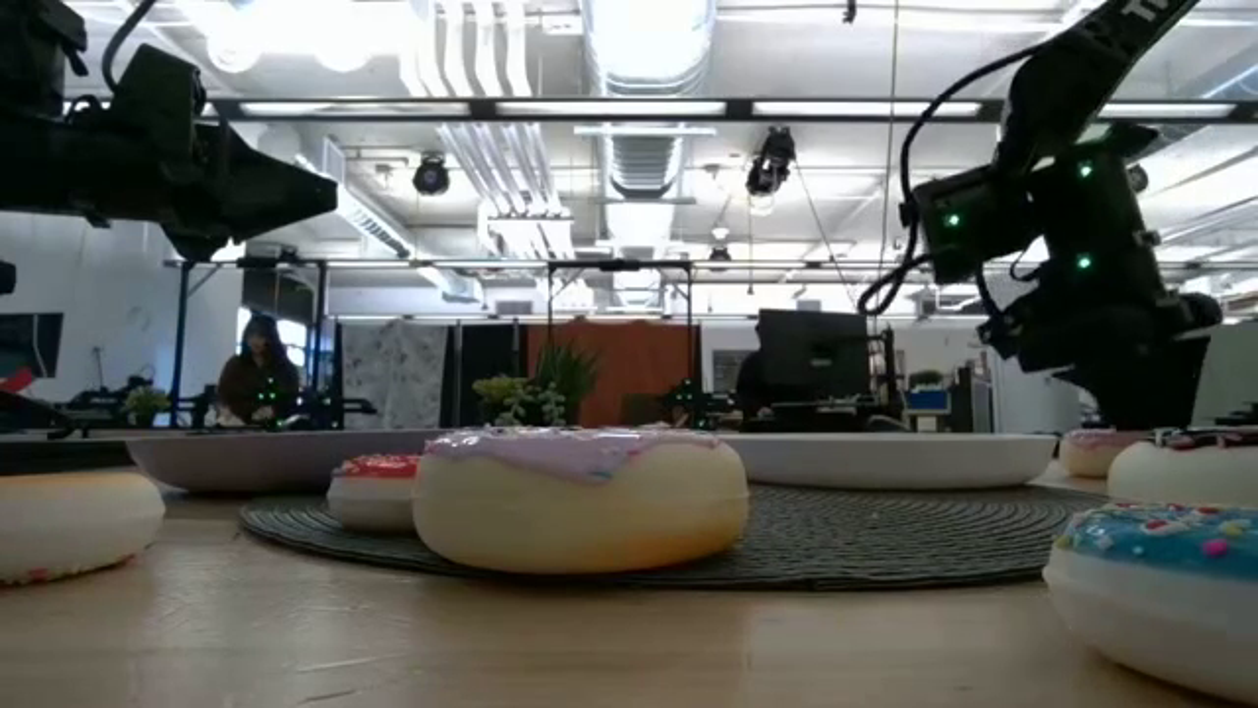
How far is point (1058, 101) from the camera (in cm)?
42.3
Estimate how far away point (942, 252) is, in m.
0.45
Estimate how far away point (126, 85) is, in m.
0.40
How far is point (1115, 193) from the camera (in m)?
0.41
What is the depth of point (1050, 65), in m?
0.43
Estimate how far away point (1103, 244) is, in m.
0.41
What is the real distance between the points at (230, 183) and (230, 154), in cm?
1.9
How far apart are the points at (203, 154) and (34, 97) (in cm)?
10.7
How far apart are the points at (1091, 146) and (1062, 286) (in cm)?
9.2
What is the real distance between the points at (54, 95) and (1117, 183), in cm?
68.1
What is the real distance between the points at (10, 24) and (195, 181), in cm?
15.3
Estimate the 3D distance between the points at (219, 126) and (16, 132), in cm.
10.3
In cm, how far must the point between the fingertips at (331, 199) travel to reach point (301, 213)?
2.3
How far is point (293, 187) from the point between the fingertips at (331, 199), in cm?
3.1
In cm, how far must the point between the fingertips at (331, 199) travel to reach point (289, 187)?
3.3
